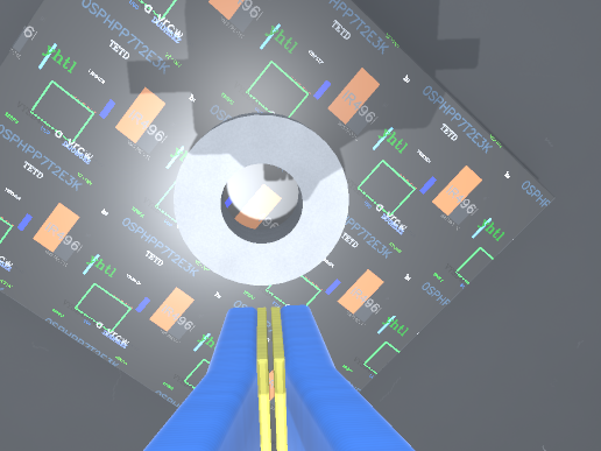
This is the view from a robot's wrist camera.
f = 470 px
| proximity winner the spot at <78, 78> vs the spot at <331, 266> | spot at <78, 78> |
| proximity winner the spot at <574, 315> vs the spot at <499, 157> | spot at <499, 157> |
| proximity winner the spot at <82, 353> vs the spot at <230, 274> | spot at <230, 274> |
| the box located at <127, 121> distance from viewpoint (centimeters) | 19 |
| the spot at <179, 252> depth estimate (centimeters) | 20 |
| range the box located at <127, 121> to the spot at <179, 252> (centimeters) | 6 |
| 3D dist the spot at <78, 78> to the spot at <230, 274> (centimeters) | 10 |
